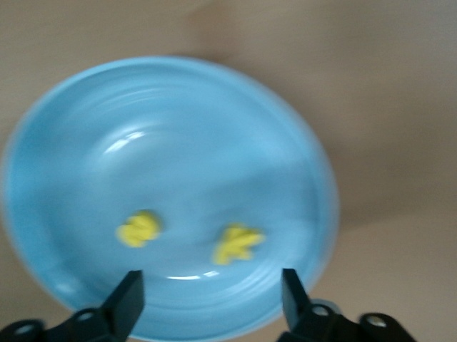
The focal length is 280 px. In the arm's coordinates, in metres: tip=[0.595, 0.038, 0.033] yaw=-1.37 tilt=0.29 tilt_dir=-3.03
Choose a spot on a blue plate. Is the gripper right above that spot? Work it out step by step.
Blue plate: at (215, 128)
Spot straight below the gripper: (217, 245)
Error right in the image ≈ 0.003 m
Error up in the image ≈ 0.083 m
Image right, in the arm's axes = (cos(yaw), sin(yaw)) = (cos(-1.37), sin(-1.37)) = (0.199, -0.980)
Image up, in the arm's axes = (-sin(yaw), cos(yaw)) = (0.980, 0.199)
Move = error right * image right + error up * image up = 0.003 * (0.199, -0.980) + 0.083 * (0.980, 0.199) = (0.082, 0.014) m
Goal = tip + move = (0.595, 0.038) + (0.082, 0.014) = (0.677, 0.052) m
Length of the move = sqrt(0.082^2 + 0.014^2) = 0.083 m
Lined up (within 0.02 m)? 0.083 >= 0.02, so no
